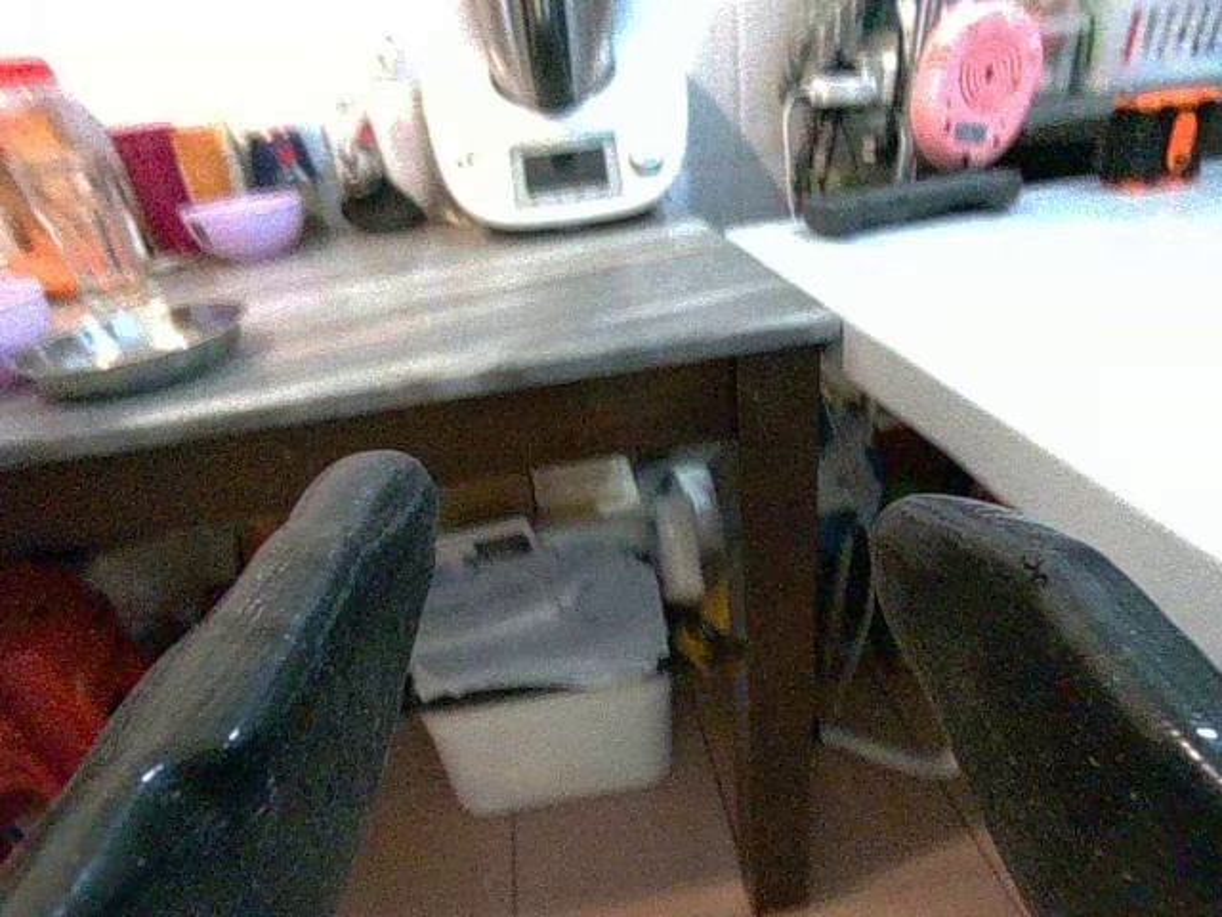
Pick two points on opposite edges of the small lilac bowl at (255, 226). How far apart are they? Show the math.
Physical size ≈ 12.2 cm
Edges: (196, 237), (303, 218)
Apparent size = √((303 − 196)² + (237 − 218)²) = 109 px
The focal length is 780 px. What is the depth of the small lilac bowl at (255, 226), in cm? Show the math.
Distance = focal length × physical size / apparent size = 780 × 12.2 / 109 = 87.3 cm
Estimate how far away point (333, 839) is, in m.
0.07
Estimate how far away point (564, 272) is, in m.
0.71
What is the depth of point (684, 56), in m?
1.10
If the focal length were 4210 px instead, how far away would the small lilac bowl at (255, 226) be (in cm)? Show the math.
Distance = focal length × physical size / apparent size = 4210 × 12.2 / 109 = 471.2 cm
